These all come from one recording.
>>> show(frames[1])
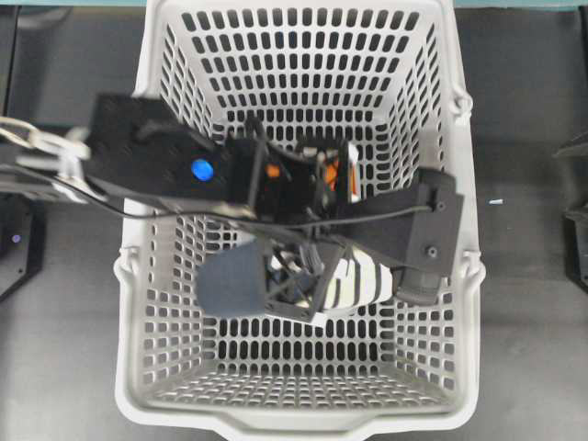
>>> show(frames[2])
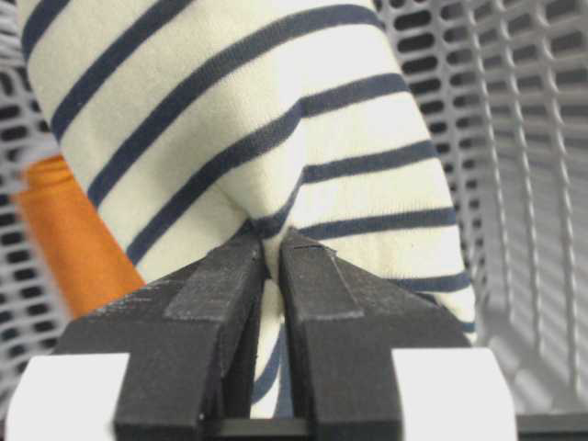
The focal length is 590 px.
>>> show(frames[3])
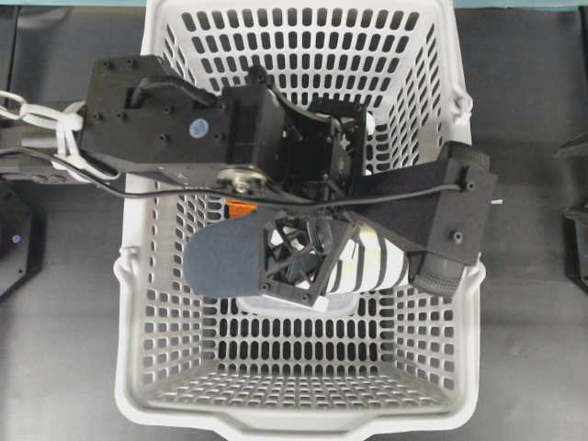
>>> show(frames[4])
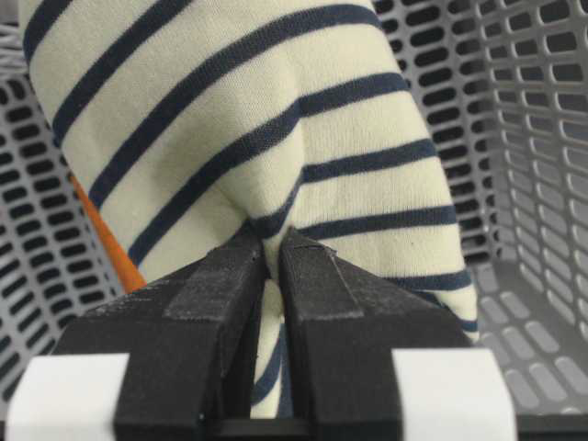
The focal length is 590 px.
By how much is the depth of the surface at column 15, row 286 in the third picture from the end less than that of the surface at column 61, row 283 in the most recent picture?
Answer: 6.6 cm
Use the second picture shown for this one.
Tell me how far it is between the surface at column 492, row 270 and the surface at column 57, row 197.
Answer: 29.8 cm
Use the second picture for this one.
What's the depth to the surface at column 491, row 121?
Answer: 39.3 cm
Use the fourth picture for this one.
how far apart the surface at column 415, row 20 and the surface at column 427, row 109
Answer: 6.8 cm
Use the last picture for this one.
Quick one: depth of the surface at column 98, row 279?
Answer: 48.8 cm
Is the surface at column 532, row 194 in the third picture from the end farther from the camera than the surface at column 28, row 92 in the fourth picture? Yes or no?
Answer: no
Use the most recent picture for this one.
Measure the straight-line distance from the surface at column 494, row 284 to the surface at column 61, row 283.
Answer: 35.0 cm
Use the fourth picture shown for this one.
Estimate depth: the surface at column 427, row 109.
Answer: 46.0 cm
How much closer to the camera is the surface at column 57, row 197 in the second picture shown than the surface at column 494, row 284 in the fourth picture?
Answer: 12.7 cm
